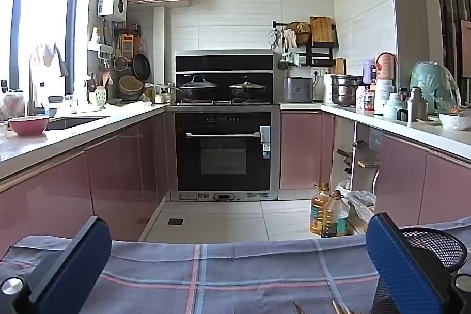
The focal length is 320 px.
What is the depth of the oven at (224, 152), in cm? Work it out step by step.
Real size ≈ 84.7 cm
Opposite edges: (171, 153), (278, 152)
Apparent size = √((278 - 171)² + (153 - 152)²) = 107 px
Depth = focal length · real size / apparent size = 320 · 84.7 / 107 = 253.3 cm
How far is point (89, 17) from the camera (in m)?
2.156
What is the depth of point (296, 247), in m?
0.422
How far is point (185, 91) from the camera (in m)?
2.631
